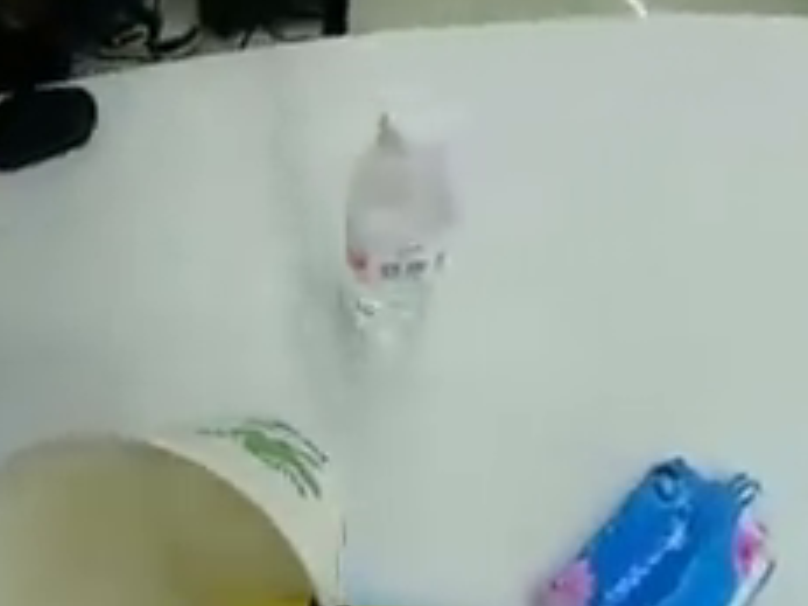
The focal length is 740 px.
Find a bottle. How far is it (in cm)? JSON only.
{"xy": [400, 183], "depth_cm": 35.5}
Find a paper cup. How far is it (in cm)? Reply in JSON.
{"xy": [103, 544], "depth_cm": 11.3}
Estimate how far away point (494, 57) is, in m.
0.61
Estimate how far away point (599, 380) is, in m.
0.46
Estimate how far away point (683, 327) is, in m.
0.47
